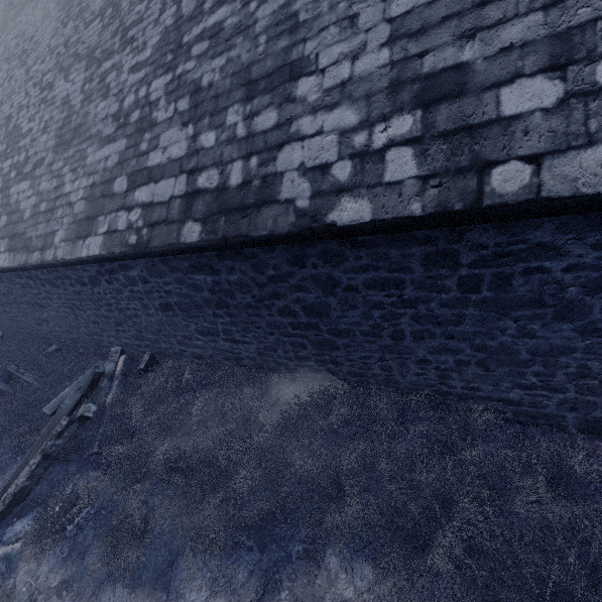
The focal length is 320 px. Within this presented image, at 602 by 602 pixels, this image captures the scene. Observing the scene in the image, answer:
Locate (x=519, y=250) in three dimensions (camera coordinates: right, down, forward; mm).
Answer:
(1748, -401, 2598)

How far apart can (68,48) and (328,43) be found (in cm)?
728

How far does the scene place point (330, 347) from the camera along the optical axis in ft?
14.2

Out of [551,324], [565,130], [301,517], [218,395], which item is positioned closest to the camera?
[565,130]

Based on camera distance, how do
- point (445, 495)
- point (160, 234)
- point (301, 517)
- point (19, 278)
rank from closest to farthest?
point (445, 495) → point (301, 517) → point (160, 234) → point (19, 278)

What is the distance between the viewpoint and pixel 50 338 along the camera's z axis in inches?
357

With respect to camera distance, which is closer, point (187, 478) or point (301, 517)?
point (301, 517)

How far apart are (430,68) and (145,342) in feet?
21.1

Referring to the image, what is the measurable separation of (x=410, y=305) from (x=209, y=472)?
3.28 metres

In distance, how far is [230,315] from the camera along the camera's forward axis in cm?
479

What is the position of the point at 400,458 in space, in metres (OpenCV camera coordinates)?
(1.14, 1.80, 3.69)

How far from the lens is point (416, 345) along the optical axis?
12.1 ft

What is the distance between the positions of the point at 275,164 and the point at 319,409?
3.27 meters

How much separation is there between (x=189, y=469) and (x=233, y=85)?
4984mm

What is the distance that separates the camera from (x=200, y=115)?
13.6ft

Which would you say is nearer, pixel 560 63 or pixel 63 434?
pixel 560 63

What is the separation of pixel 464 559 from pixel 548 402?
1.78m

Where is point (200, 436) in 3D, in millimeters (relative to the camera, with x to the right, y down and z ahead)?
(-1502, 2013, 4767)

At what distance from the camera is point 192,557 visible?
3.74m

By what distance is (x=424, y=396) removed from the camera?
404cm

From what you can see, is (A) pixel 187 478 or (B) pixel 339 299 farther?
(A) pixel 187 478

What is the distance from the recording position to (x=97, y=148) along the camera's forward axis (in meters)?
5.47

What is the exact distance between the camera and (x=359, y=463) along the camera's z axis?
370 cm
